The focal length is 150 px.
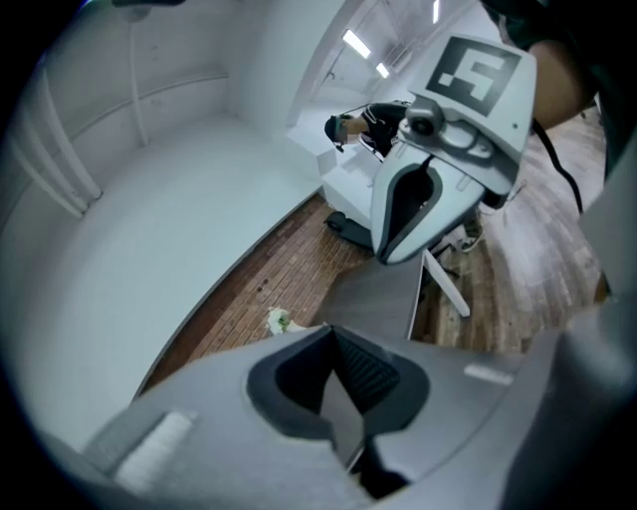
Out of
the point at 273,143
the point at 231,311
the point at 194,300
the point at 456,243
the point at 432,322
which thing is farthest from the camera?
the point at 273,143

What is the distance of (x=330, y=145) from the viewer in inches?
57.34

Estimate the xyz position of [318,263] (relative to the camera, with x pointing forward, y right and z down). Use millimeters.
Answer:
(1284, -27, 96)

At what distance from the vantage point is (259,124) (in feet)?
4.307

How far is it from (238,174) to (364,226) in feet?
4.307

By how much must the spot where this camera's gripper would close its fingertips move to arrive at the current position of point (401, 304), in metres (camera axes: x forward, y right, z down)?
(0.377, 0.276, 0.133)

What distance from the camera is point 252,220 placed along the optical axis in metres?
1.021

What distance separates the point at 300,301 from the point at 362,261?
76.5 centimetres

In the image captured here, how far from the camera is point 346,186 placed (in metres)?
1.535

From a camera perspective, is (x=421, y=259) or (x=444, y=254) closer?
(x=421, y=259)

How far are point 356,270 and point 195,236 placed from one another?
3.637ft

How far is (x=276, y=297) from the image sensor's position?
1.031 metres

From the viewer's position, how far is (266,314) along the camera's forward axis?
0.958 m

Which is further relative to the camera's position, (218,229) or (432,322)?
(432,322)

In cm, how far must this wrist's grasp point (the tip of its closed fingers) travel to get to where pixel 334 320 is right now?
76.9

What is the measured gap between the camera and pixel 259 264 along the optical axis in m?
1.063

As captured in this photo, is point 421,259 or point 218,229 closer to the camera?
point 421,259

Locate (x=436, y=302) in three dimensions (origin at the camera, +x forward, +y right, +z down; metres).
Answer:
(1.060, 0.967, 0.425)

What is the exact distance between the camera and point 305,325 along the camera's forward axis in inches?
40.96

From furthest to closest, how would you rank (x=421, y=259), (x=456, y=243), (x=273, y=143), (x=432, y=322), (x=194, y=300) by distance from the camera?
(x=273, y=143) > (x=456, y=243) > (x=432, y=322) > (x=194, y=300) > (x=421, y=259)

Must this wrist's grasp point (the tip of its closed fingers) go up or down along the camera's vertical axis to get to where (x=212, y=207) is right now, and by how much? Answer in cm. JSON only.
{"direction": "up", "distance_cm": 37.4}

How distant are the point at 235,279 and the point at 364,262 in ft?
2.972

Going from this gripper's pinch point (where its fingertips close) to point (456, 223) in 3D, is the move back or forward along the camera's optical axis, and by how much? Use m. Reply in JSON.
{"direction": "back", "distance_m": 0.024}

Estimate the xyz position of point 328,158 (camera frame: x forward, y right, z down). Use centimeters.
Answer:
(144.0, 7.1, -98.9)

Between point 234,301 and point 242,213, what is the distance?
0.621m

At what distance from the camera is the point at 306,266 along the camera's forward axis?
1223mm

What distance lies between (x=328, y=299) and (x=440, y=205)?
1069 mm
